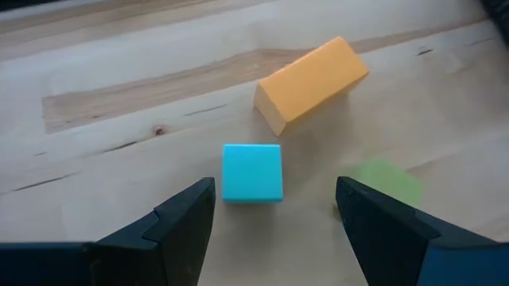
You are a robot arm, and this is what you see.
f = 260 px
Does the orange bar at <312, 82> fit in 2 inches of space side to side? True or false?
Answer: true
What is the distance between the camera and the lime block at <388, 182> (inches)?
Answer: 5.3
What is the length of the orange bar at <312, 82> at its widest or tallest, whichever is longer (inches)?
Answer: 2.6
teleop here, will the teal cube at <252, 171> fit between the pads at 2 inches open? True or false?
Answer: true
